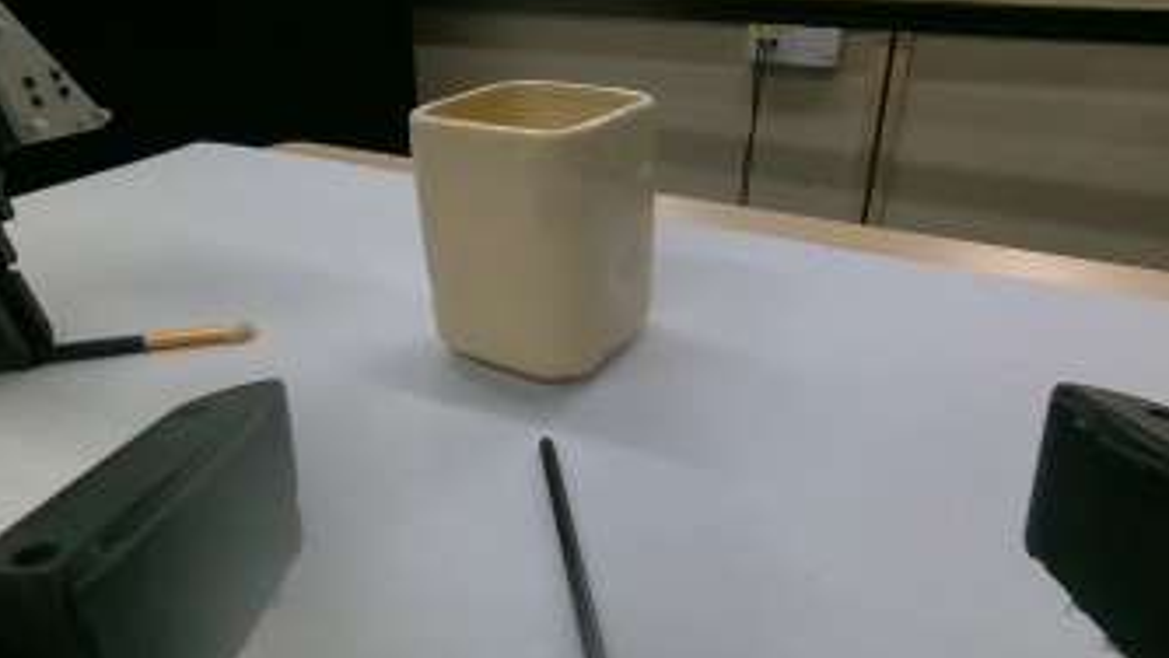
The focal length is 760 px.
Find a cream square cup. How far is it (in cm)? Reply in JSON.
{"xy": [537, 148], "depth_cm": 27.3}
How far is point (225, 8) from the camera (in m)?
1.134
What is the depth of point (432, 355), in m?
0.355
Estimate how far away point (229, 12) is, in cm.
114.2
